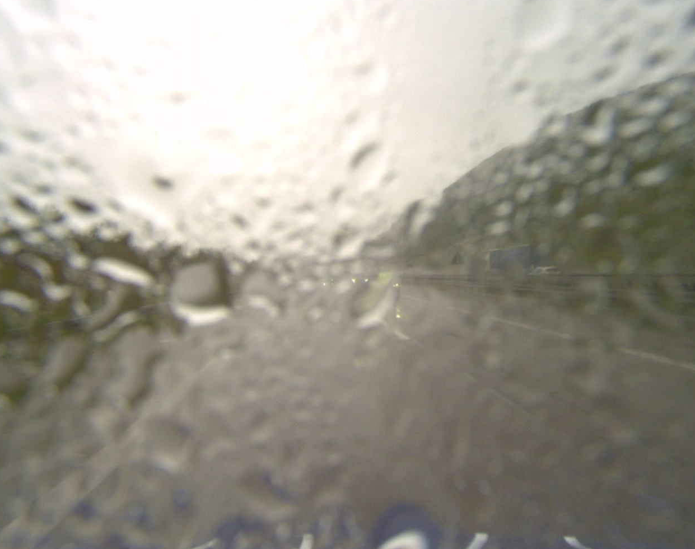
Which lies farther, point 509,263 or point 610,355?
point 509,263

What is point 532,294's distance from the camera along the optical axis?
1039 inches

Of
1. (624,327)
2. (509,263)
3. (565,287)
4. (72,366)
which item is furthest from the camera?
(509,263)

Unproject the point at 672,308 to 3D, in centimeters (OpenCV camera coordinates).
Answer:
(963, 102, 1612)

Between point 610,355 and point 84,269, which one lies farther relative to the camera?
point 84,269

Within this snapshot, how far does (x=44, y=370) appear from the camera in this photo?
9.46 meters

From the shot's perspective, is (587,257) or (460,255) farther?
(587,257)

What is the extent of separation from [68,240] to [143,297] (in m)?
4.76

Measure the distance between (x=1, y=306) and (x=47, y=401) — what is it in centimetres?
1124

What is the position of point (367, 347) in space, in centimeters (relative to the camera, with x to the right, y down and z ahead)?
(35, 167, 1160)

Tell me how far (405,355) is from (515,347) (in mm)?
2103

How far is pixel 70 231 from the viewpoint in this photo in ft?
84.8

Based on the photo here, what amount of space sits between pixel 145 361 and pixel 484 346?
718cm

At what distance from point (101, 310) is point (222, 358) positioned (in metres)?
13.2

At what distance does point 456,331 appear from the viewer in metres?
13.9

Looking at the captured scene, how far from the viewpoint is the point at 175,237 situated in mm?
44278

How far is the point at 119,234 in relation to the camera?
107 feet

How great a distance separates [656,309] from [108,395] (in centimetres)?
1605

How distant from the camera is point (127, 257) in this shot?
3416cm

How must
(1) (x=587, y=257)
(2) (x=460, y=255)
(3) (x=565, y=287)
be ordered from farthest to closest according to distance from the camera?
(1) (x=587, y=257) → (2) (x=460, y=255) → (3) (x=565, y=287)

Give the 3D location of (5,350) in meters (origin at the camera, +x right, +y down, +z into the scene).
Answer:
(-5.95, 1.31, 8.36)

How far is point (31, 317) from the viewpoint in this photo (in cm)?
1612

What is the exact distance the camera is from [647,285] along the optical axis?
17304 millimetres
